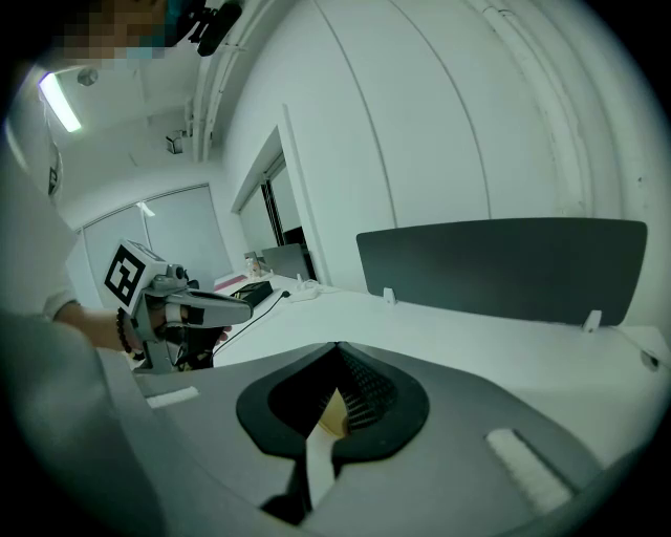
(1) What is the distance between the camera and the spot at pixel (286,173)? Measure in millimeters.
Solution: about 1216 mm
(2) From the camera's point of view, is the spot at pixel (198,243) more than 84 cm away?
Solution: yes
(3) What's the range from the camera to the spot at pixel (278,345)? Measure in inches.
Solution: about 18.1 in
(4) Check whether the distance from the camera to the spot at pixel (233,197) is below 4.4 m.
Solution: yes
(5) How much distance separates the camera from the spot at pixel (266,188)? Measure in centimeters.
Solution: about 150.8 cm
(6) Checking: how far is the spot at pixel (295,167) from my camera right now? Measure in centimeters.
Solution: about 78.7 cm
